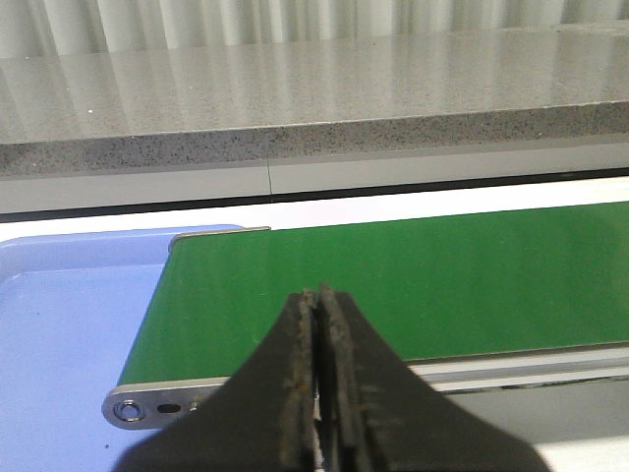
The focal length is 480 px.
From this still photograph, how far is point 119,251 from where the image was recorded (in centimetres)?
46.0

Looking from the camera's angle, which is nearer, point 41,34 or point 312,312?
point 312,312

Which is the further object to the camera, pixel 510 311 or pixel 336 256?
pixel 336 256

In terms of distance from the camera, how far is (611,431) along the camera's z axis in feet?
0.93

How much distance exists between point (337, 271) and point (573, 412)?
6.28 inches

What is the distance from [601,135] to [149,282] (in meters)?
0.52

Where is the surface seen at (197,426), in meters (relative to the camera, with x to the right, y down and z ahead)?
(-0.016, 0.028, 0.064)

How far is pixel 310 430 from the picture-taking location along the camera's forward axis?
0.223 feet

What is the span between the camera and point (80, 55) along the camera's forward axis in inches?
40.34

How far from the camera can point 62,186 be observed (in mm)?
562

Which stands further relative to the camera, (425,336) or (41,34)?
(41,34)

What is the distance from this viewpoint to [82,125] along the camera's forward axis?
1.891ft

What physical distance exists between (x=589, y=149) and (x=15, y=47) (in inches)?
43.36

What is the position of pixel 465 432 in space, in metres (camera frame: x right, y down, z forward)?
(0.019, 0.028, 0.063)

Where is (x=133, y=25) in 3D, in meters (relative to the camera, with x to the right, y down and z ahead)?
(-0.382, -0.397, 1.020)

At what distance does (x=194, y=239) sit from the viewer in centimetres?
37.1

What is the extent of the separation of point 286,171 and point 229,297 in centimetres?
28.0

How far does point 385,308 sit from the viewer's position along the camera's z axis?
0.28 metres

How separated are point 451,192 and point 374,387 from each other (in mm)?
513

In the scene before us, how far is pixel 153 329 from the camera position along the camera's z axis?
0.28 meters

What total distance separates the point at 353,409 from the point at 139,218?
20.85 inches

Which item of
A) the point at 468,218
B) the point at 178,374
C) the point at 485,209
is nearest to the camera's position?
the point at 178,374

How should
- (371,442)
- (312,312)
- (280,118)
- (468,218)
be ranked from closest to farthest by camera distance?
(371,442) < (312,312) < (468,218) < (280,118)
